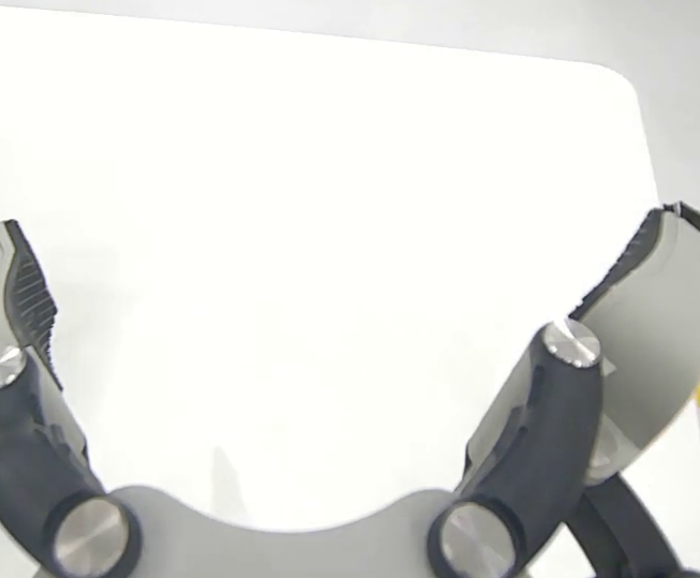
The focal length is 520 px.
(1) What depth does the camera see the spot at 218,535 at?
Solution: 6.4 centimeters or so.
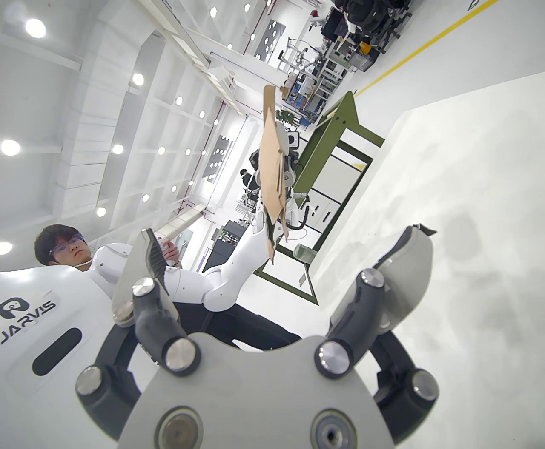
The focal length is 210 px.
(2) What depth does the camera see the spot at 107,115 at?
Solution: 351.6 centimeters or so.
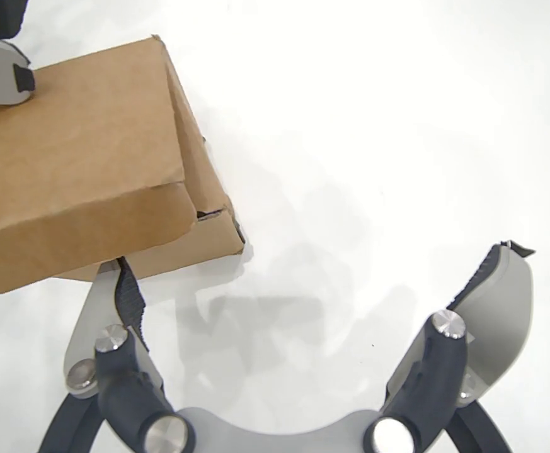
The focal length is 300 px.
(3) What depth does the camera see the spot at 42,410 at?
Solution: 17.3 centimeters or so.
